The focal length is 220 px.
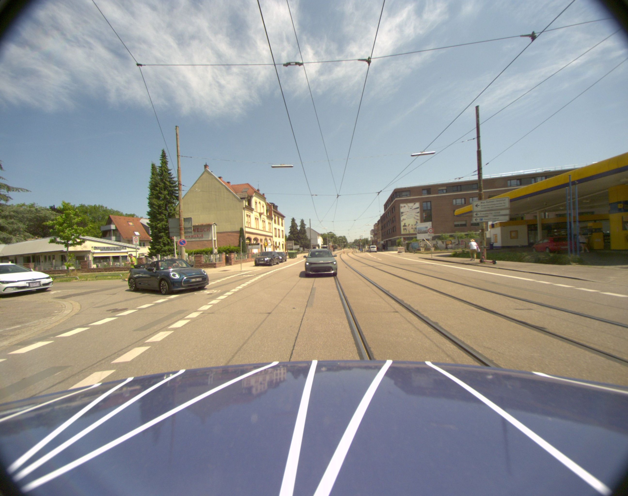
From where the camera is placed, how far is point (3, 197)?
4275cm

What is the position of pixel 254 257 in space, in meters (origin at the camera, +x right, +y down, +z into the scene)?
(-8.99, 1.04, 32.42)

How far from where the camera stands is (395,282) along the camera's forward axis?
962 cm

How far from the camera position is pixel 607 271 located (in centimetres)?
960

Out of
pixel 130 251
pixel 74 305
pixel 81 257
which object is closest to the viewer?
pixel 74 305

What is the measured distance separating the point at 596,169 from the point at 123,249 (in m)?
43.6

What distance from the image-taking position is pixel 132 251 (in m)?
29.3

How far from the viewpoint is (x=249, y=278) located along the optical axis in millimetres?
13731

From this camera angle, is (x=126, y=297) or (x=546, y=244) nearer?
(x=126, y=297)

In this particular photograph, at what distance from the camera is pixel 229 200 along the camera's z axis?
3722 cm

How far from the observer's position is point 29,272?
35.1 ft

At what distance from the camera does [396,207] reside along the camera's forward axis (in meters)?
61.3

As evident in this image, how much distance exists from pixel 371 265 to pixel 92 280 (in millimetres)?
20892

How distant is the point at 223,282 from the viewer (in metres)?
12.5

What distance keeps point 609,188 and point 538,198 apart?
3.59 meters

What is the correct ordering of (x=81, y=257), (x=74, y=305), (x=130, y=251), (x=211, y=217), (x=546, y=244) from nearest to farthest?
(x=74, y=305) < (x=546, y=244) < (x=81, y=257) < (x=130, y=251) < (x=211, y=217)

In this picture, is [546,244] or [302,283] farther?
[546,244]

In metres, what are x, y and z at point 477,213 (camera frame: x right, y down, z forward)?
(11.48, -2.62, 15.56)

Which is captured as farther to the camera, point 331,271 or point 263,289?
point 331,271

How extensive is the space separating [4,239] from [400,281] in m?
62.8

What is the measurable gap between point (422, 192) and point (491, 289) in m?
59.2

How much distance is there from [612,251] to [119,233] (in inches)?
3008

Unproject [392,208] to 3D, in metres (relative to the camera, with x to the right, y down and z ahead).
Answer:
(23.97, -13.16, 68.73)
